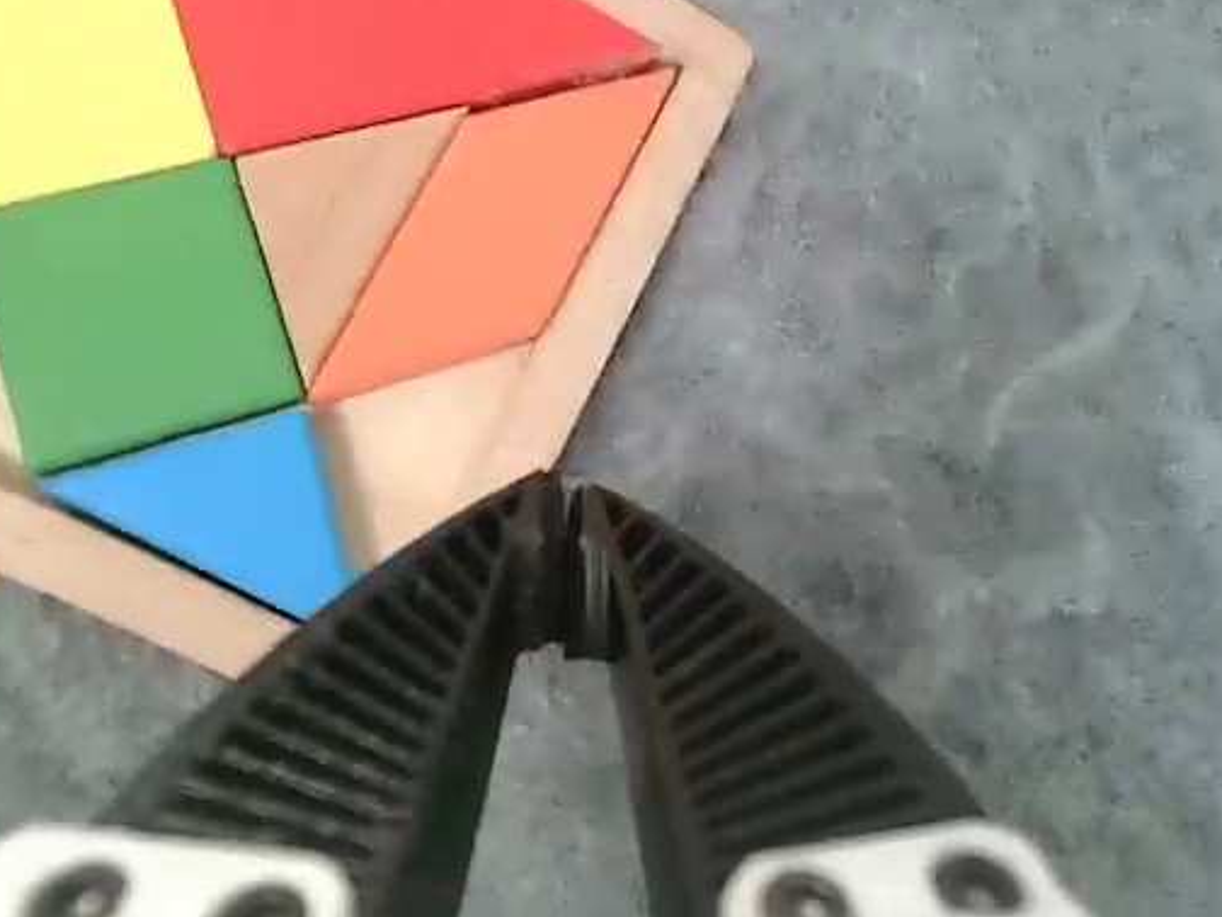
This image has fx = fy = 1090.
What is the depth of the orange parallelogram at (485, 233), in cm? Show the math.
True span ~ 2.5 cm
Opposite edges: (417, 194), (568, 282)
Span in the image = sqrt((568 - 417)**2 + (282 - 194)**2) = 175 px
Distance from the camera = focal length * true span / span in the image = 1090 * 2.5 / 175 = 15.6 cm
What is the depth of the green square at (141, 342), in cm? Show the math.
True span ~ 3.6 cm
Opposite edges: (98, 188), (168, 438)
Span in the image = sqrt((168 - 98)**2 + (438 - 188)**2) = 260 px
Distance from the camera = focal length * true span / span in the image = 1090 * 3.6 / 260 = 15.1 cm
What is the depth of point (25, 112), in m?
0.15
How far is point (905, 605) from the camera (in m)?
0.18
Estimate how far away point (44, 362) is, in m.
0.15
